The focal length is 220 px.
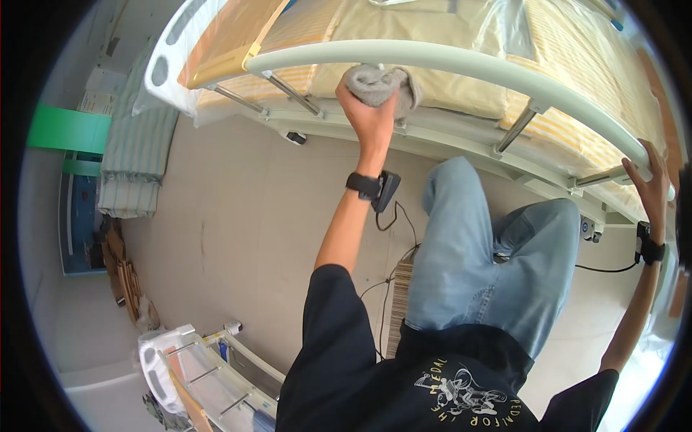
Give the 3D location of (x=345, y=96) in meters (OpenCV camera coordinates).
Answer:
(-0.017, -0.186, 0.299)

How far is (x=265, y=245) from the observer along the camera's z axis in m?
1.287

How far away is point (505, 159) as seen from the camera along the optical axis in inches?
18.52

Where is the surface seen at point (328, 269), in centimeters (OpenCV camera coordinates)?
(-4.1, 7.4, 32.0)

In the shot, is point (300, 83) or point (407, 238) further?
point (407, 238)

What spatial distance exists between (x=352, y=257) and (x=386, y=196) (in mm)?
114

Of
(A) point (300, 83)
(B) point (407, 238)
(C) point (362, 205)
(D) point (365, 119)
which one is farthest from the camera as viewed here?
(B) point (407, 238)

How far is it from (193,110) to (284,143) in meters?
0.568

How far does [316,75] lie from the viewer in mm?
480

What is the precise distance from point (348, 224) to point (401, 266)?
29.2 cm

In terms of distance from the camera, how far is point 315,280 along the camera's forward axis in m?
0.325

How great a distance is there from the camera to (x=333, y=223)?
1.088ft

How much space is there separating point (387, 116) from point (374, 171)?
0.085 metres

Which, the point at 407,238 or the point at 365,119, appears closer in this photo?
the point at 365,119

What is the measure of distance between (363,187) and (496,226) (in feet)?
2.307

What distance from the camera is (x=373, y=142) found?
0.305 meters

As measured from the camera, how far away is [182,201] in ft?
5.467

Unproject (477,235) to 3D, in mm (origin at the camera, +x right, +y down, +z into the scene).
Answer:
(244, 33, 397)

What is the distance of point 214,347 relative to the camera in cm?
102.7

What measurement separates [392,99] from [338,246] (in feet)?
0.769

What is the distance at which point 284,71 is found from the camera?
1.716 ft

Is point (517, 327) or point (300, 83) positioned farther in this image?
point (300, 83)

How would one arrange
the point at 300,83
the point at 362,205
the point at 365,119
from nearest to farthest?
the point at 365,119 → the point at 362,205 → the point at 300,83
